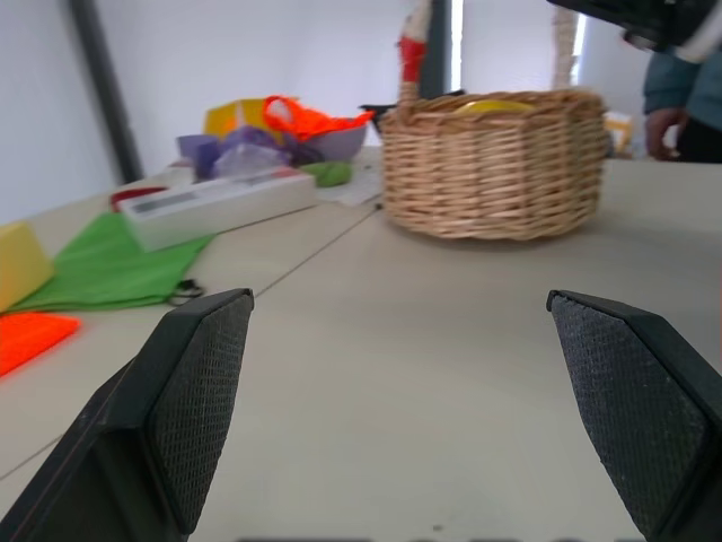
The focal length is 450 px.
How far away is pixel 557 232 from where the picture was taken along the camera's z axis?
1.191 feet

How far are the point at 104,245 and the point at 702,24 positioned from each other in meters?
0.48

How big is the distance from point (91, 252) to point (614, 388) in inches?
17.87

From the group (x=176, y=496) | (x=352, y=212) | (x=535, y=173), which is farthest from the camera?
(x=352, y=212)

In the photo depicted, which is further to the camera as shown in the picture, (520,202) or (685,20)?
(520,202)

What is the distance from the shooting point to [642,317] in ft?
0.25

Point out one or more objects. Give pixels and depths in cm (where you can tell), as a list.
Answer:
- person [677, 96]
- basket [491, 165]: 33.3 cm

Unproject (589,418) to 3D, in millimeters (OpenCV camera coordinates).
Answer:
(44, 28, 86)

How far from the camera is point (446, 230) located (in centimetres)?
36.6

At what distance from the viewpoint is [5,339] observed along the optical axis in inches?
11.27

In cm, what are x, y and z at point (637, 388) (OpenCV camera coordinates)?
(4.4, 1.8, 7.0)

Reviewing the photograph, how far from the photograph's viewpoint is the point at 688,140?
882 millimetres

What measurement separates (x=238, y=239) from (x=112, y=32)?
0.62 metres

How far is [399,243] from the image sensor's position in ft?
1.31

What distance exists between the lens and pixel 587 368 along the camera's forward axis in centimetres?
8.6

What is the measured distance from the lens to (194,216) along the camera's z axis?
0.42m

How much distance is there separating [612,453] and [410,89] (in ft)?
1.18
